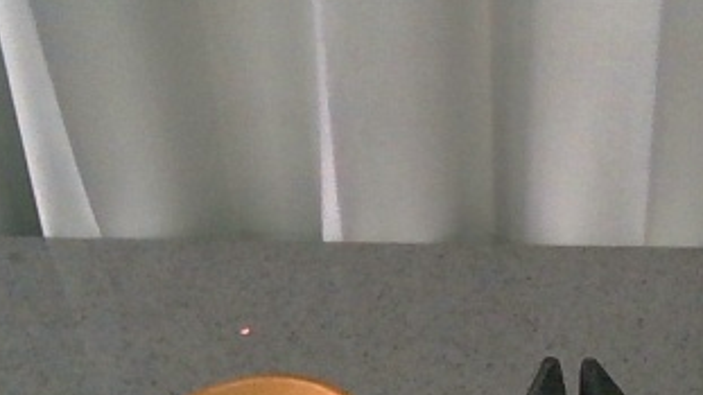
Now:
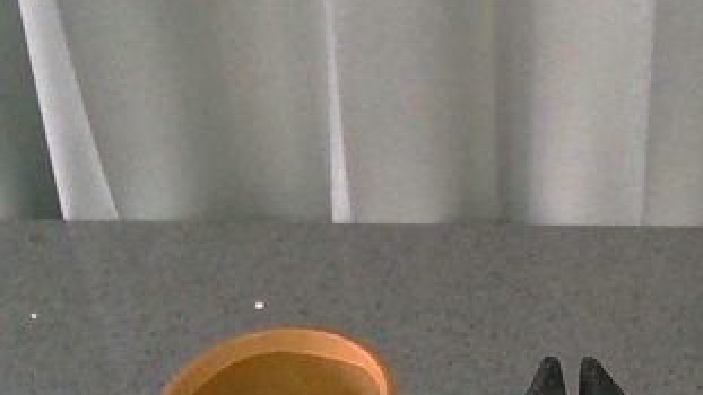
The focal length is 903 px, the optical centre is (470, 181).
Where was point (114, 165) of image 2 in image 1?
[95, 181]
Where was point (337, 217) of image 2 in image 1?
[328, 235]
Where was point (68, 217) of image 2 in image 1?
[48, 235]
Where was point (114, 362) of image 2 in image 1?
[91, 392]
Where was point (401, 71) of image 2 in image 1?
[394, 85]
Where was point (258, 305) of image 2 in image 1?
[244, 331]
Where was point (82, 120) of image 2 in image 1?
[61, 135]
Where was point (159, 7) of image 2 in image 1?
[141, 18]
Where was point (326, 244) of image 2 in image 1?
[316, 265]
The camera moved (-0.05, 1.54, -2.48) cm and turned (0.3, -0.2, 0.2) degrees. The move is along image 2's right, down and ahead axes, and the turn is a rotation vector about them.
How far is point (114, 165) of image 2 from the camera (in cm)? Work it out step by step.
Same point in image 1: (95, 181)
Lens distortion: small
Without the rotation = (95, 181) rotated by (-0.3, 0.2, -0.2) degrees = (99, 187)
Parallax in y = 187 − 165 = 22 px
Pixels from centre = 187 − 181 = 6 px
Depth = (focal length × move down − pixels from centre × move ahead) ÷ parallax = (903 × 1.54 − 6 × (-2.48)) ÷ 22 = (1390.62 − (-14.88)) ÷ 22 = 1405.5 ÷ 22 = 63.9 cm
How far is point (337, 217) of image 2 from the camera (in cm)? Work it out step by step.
Same point in image 1: (328, 235)
Lens distortion: small
Without the rotation = (328, 235) rotated by (-0.3, 0.2, -0.2) degrees = (331, 240)
Parallax in y = 240 − 217 = 23 px
Pixels from centre = 240 − 181 = 59 px
Depth = (focal length × move down − pixels from centre × move ahead) ÷ parallax = (903 × 1.54 − 59 × (-2.48)) ÷ 23 = (1390.62 − (-146.32)) ÷ 23 = 1536.94 ÷ 23 = 66.8 cm
